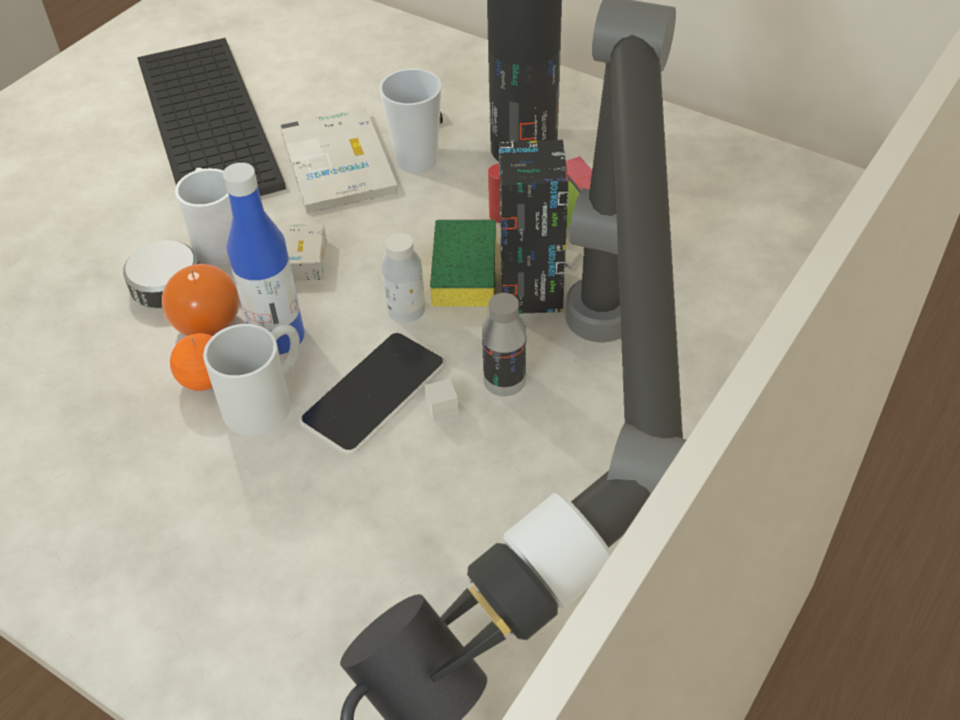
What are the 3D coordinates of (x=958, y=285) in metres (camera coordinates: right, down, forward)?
(1.118, -0.174, 2.575)

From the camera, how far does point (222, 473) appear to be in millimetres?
1111

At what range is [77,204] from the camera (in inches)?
54.88

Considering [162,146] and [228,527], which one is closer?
[228,527]

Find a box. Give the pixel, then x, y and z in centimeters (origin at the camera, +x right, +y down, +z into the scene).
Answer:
(533, 223), at (5.6, -14.2, 114.5)

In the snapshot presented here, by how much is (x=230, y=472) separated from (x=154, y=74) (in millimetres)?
707

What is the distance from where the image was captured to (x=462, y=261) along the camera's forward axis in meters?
1.254

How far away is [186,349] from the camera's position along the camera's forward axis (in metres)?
1.149

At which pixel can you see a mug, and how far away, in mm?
(257, 390), 1094 mm

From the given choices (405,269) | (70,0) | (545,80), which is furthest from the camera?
(70,0)

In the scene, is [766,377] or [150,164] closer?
[766,377]

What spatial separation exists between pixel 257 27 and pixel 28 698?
48.64 inches

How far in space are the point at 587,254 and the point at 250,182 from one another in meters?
0.350

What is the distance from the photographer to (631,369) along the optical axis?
0.873 m

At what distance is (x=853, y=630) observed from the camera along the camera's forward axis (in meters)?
2.005

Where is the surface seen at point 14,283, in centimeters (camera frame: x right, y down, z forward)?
(-55.0, -9.0, 130.2)

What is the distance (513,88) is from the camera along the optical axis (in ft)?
4.355

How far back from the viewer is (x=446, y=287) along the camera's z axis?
4.041 feet

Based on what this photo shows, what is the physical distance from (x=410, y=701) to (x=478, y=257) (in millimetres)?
594
